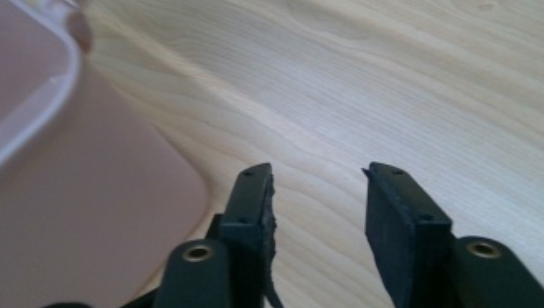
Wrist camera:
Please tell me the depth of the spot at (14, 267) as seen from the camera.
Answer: around 13.9 cm
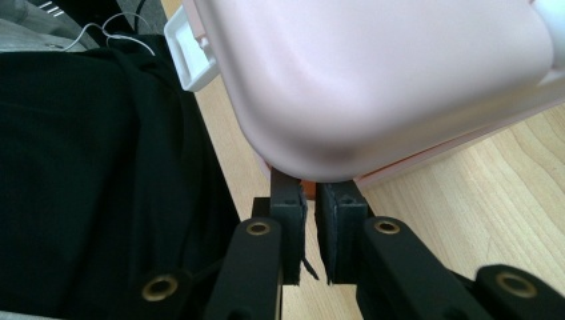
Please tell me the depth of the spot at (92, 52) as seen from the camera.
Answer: around 29.6 cm
